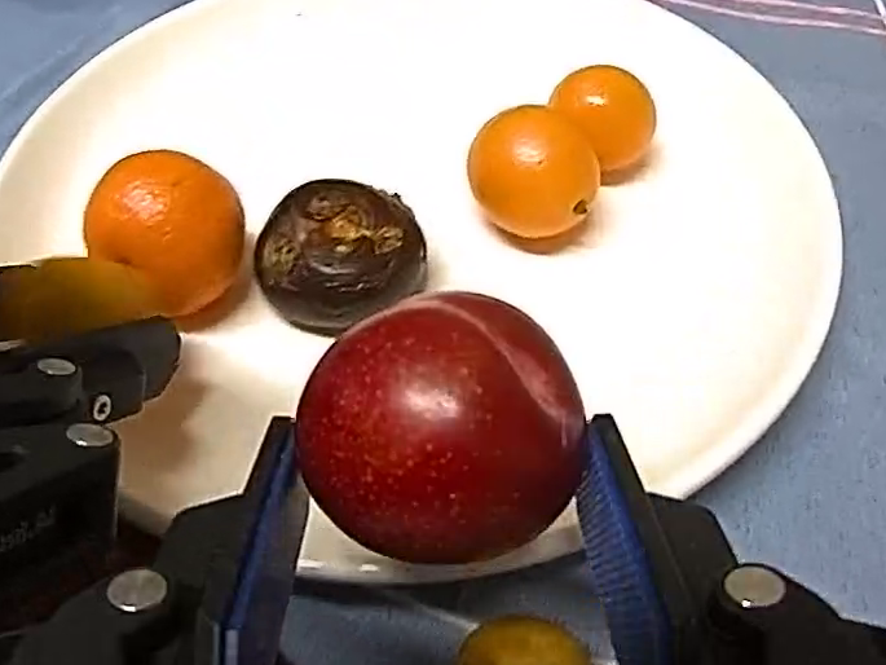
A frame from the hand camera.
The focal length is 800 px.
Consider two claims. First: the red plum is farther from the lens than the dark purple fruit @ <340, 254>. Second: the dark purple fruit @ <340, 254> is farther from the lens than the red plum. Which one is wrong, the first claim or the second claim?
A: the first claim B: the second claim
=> A
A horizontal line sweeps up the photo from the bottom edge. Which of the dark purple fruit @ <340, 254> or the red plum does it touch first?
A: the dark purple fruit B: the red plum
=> B
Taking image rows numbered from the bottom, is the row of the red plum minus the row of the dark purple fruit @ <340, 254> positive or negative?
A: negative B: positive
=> A
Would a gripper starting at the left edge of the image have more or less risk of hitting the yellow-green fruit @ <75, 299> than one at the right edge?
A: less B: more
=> B
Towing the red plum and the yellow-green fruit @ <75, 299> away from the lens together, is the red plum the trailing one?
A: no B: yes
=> B
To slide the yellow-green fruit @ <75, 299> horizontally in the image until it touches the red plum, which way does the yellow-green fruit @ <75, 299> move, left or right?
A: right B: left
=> A
